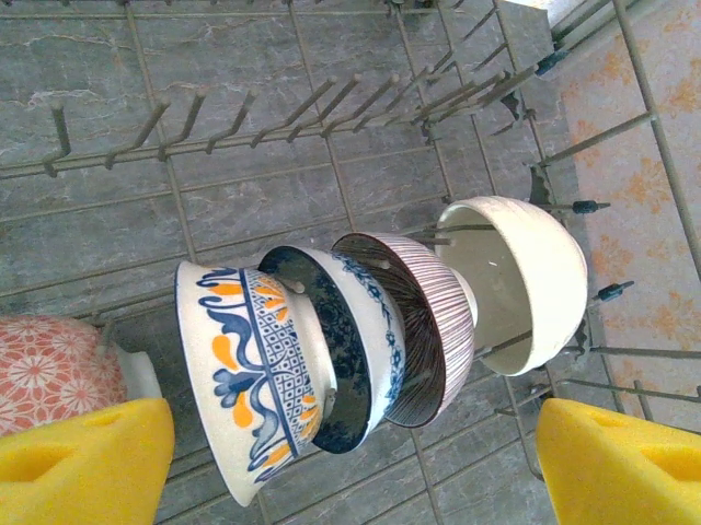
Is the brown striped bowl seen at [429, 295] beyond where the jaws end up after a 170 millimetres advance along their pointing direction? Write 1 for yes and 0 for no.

0

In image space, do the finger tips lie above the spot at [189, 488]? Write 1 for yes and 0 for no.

1

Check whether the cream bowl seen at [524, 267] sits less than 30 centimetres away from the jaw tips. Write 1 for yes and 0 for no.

1

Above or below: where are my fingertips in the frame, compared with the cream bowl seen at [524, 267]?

below

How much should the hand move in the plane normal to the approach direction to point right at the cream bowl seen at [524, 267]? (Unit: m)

right by 0.087 metres, then down by 0.028 metres

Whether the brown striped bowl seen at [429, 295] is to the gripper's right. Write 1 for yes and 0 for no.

1

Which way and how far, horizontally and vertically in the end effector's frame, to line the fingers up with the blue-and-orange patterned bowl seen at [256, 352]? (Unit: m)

left by 0.040 metres, then down by 0.038 metres

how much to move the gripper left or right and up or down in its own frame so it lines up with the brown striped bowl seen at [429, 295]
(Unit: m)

right by 0.034 metres, then down by 0.029 metres

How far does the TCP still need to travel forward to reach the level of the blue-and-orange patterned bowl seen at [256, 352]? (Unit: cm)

7.1 centimetres

